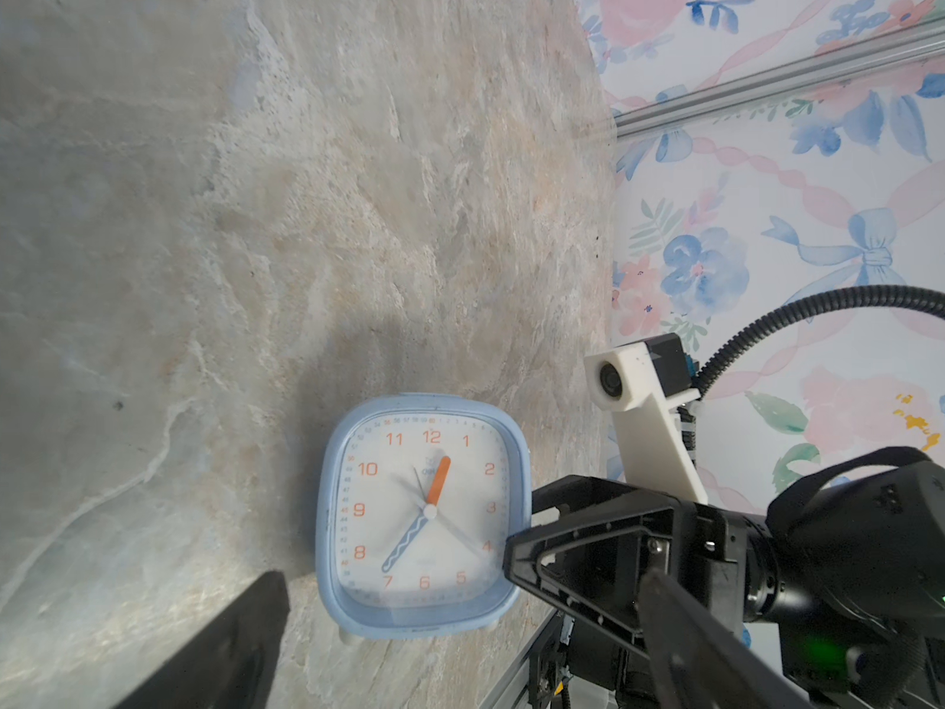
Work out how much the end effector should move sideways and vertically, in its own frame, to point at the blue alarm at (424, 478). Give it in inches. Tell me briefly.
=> You'd move 0.7 inches left and 1.2 inches down.
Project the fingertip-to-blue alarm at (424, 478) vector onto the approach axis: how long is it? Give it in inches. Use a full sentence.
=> The approach depth from the fingertips to the blue alarm at (424, 478) is about 2.7 inches.
